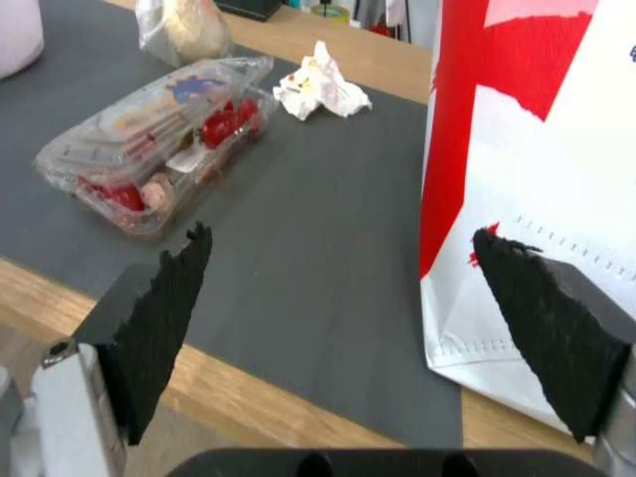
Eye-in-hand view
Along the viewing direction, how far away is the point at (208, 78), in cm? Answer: 33.3
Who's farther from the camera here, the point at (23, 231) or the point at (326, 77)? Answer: point at (326, 77)
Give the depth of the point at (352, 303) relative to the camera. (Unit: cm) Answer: 24.6
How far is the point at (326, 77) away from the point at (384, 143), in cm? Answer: 10.4
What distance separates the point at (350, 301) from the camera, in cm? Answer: 24.7
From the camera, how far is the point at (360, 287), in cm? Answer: 25.6
